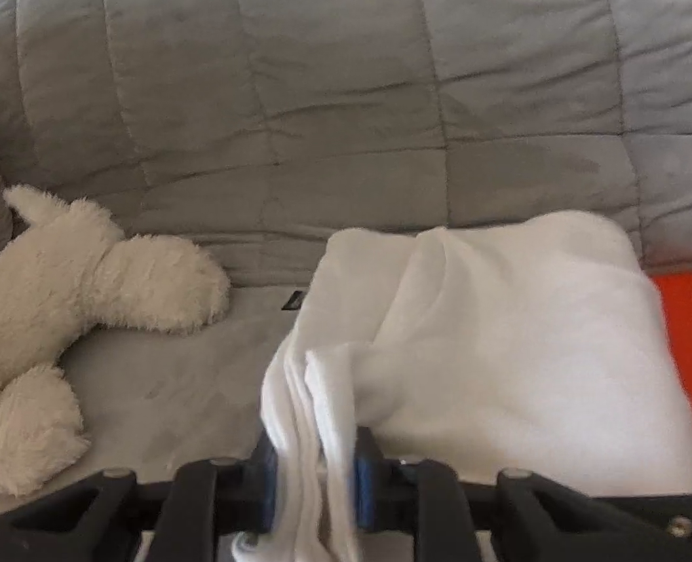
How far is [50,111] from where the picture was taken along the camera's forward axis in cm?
43.6

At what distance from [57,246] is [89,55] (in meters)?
0.22

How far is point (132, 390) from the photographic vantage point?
299 millimetres

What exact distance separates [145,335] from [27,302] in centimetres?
9.4

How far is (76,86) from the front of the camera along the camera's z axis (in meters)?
0.42

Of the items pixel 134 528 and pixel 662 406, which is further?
pixel 662 406

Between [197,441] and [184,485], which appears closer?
[184,485]

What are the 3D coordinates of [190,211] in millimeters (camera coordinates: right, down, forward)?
(-135, -62, 411)

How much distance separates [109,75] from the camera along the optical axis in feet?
1.34

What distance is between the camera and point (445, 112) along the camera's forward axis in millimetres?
356

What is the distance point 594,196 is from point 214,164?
0.32m

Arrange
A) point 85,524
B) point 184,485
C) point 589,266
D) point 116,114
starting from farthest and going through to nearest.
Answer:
point 116,114 > point 589,266 > point 184,485 > point 85,524

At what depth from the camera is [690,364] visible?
24.2cm

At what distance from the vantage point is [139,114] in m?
0.42

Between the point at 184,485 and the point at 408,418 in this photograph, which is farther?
the point at 408,418

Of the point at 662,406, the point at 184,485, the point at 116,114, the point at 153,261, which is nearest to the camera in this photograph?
the point at 184,485

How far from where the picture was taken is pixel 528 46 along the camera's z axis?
31.5cm

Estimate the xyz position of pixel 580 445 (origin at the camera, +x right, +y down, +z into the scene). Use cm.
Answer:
(7.4, 4.9, 13.3)

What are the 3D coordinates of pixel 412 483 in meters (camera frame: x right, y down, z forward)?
(0.015, 0.042, 0.097)

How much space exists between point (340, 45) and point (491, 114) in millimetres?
126

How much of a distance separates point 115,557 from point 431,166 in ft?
1.13

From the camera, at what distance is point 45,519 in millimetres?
67

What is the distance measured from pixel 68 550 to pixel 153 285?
29.4 centimetres
